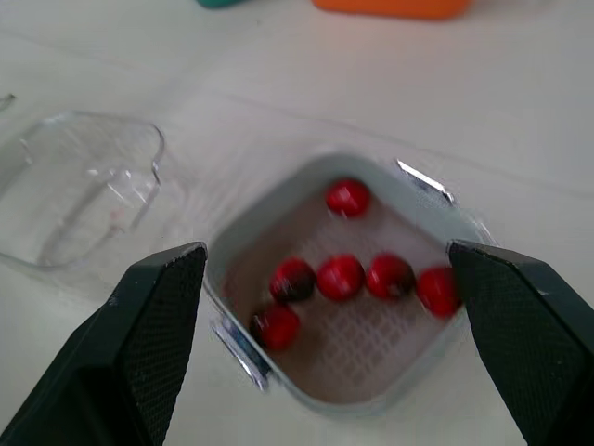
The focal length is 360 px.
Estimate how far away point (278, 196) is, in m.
0.262
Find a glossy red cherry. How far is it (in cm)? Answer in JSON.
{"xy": [391, 276], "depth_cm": 22.9}
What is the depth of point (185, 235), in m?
0.341
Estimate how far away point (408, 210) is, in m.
0.252
